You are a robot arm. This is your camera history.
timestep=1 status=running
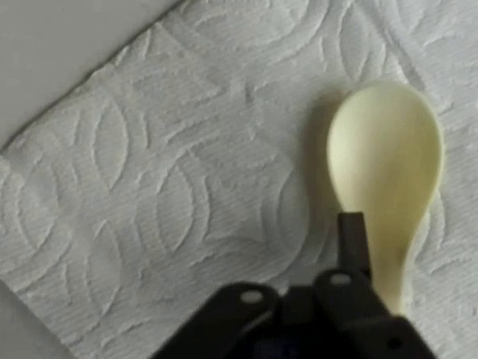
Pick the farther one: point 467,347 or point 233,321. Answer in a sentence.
Point 467,347 sits farther back.

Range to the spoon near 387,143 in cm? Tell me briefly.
Approximately 17.9 centimeters.

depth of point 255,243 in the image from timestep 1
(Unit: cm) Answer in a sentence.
That's 18.3 centimeters.

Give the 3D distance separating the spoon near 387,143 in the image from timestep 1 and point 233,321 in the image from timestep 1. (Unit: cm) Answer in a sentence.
I get 9.0 centimeters.

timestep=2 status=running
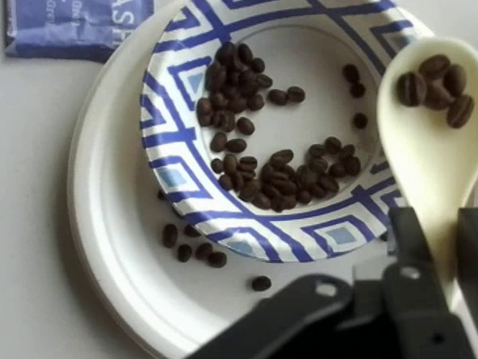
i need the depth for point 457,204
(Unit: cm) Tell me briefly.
16.3 centimeters or so.

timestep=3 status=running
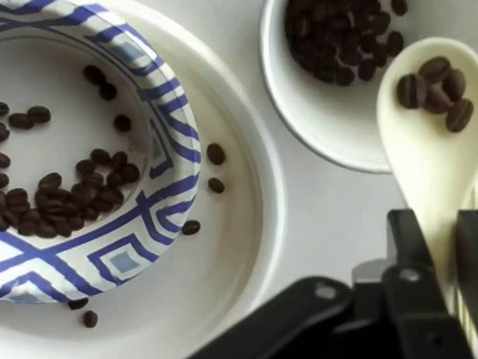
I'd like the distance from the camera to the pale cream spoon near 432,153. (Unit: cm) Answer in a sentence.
The pale cream spoon near 432,153 sits about 17.0 centimeters away.

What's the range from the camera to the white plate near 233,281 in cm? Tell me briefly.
About 33.2 centimeters from the camera.

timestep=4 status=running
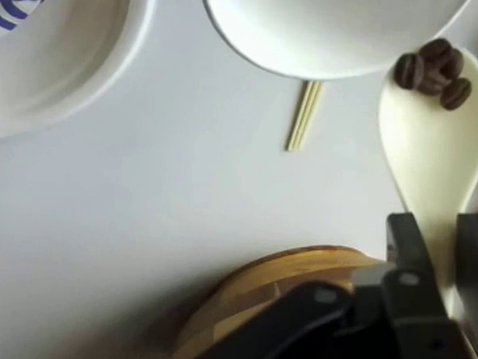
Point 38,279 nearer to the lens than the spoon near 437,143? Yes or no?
no

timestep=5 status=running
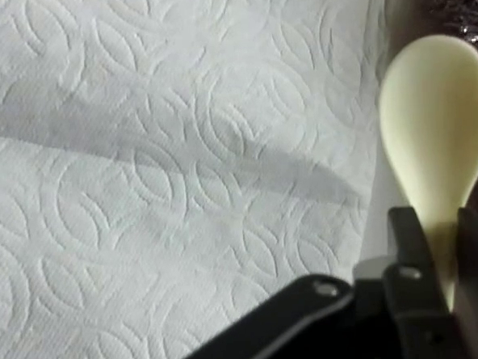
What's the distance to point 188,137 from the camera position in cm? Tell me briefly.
Looks like 27.6 centimeters.

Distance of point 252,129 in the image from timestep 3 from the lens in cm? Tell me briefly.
Looks like 31.4 centimeters.

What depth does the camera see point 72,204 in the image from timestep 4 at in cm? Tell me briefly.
About 43.3 centimeters from the camera.

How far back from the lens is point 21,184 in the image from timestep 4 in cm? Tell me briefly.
40.7 centimeters or so.

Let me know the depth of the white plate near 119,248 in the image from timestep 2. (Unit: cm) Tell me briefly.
Maybe 32.7 centimeters.

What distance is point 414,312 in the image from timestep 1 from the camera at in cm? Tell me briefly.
Roughly 17.8 centimeters from the viewpoint.

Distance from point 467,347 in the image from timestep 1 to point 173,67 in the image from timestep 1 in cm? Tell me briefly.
Estimated: 12.7 centimeters.

